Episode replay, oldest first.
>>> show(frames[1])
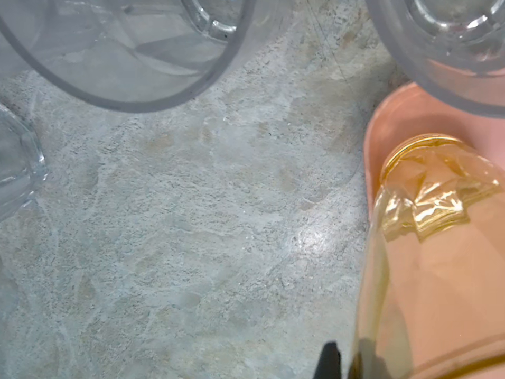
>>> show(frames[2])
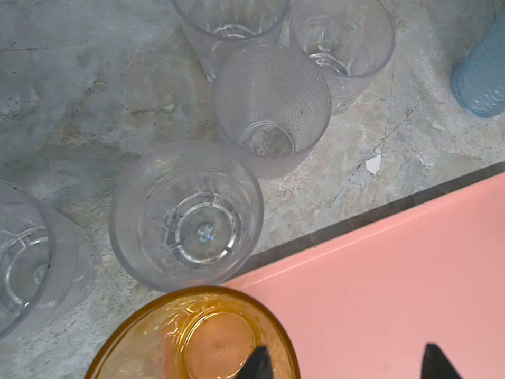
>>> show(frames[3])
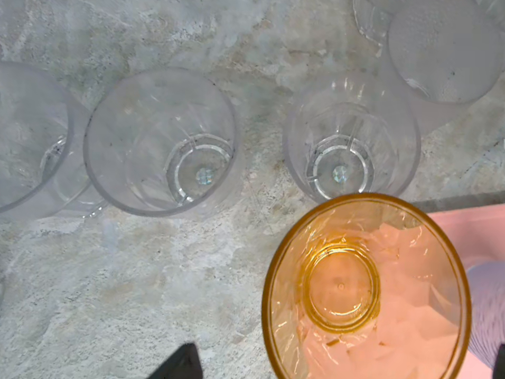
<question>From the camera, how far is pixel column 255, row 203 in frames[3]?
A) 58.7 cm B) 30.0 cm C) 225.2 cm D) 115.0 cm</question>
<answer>B</answer>
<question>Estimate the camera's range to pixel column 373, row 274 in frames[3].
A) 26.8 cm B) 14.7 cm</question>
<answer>A</answer>
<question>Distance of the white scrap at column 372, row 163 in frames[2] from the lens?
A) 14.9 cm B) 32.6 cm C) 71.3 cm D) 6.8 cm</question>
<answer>B</answer>
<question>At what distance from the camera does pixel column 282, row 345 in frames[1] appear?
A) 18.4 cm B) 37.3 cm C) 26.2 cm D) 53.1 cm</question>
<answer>C</answer>
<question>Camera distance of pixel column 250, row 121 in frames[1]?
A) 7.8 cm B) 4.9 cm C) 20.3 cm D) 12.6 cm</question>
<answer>C</answer>
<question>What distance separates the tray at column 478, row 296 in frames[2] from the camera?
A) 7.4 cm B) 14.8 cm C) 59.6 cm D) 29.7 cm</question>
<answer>D</answer>
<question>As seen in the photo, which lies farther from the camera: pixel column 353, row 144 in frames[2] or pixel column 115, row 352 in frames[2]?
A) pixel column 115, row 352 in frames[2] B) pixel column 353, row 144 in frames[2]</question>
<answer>B</answer>
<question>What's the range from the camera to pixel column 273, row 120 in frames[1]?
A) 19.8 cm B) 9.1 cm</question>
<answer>A</answer>
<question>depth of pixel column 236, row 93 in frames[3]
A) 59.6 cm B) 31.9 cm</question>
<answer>B</answer>
